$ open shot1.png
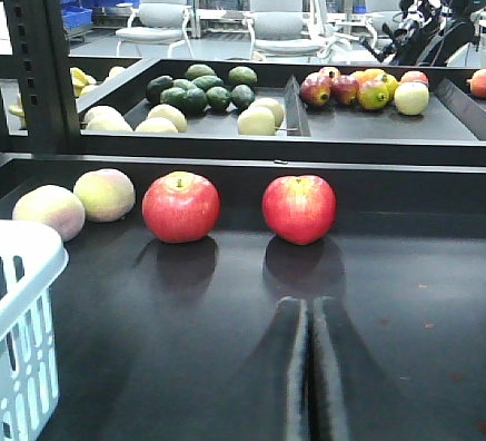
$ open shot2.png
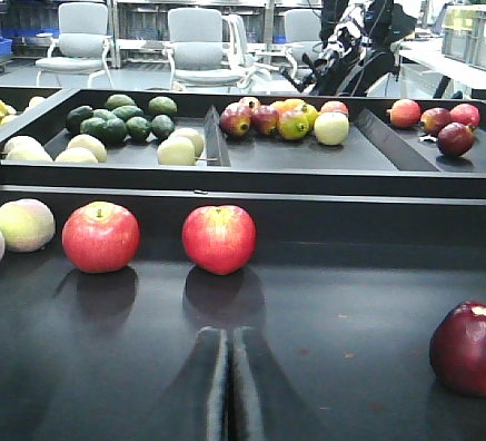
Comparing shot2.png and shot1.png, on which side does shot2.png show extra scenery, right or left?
right

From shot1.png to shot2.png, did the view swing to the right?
yes

